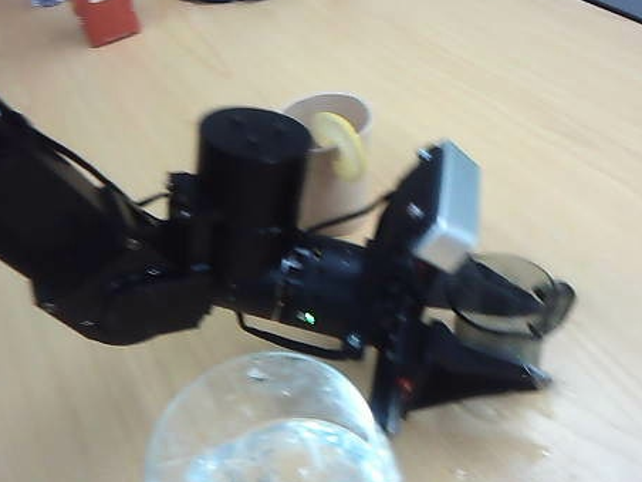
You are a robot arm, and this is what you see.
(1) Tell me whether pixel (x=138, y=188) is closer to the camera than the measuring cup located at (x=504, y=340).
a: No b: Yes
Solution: a: No
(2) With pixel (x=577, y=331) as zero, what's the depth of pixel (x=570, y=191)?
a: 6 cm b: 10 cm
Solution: b: 10 cm
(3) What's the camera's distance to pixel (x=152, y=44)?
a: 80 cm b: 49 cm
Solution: a: 80 cm
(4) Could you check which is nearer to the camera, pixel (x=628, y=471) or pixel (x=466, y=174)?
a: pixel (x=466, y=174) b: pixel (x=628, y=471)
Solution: a: pixel (x=466, y=174)
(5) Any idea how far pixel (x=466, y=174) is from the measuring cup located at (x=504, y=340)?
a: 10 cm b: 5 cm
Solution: a: 10 cm
